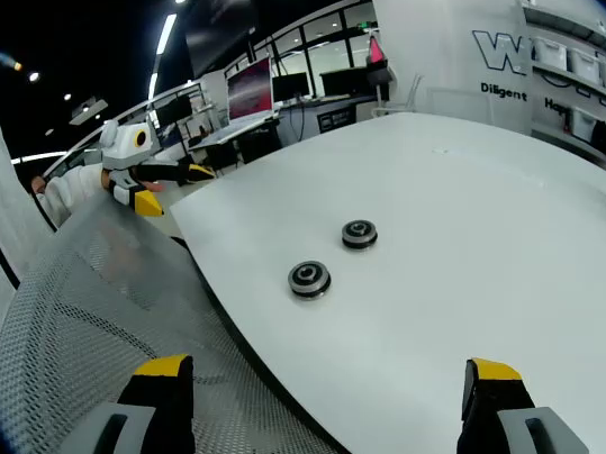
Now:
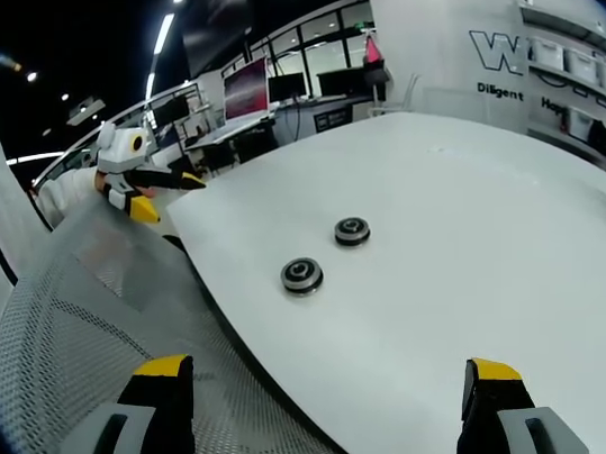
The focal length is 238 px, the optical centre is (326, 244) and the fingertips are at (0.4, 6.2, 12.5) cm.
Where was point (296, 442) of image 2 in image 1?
[301, 443]
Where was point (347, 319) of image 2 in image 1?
[355, 324]
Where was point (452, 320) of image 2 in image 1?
[458, 324]
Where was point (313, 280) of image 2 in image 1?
[321, 283]
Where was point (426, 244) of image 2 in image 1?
[433, 247]
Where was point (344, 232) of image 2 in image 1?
[351, 234]
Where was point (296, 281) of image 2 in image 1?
[303, 285]
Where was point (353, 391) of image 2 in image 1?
[360, 395]
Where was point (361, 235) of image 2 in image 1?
[368, 238]
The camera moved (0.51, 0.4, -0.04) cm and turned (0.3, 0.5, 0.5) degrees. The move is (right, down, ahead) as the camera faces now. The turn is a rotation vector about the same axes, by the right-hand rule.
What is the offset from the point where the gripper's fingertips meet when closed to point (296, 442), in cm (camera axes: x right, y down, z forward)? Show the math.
In image 1: (301, 443)
Lens distortion: too large to triangulate
Depth by eye ≈ 13.7 cm
Right of the camera ≈ -2.4 cm
Down from the camera ≈ 15.5 cm
From the fingertips = (right, down, depth) − fingertips = (-2.4, 15.5, 13.7) − (0.4, 6.2, 12.5) = (-2.8, 9.3, 1.2) cm
Would the fingertips close on that exact spot? no
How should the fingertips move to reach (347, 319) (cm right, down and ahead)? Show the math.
In image 1: (355, 324)
Lens distortion: small
Corrected for the turn = (355, 324) rotated by (-0.3, -0.5, -0.5) degrees = (354, 325)
Disparity in x = 354 − 347 = 7 px, too small to triangulate
Depth by eye ≈ 21.0 cm
Right of the camera ≈ 1.9 cm
Down from the camera ≈ 6.9 cm
From the fingertips = (right, down, depth) − fingertips = (1.9, 6.9, 21.0) − (0.4, 6.2, 12.5) = (1.5, 0.7, 8.5) cm
Would the fingertips close on that exact spot? no
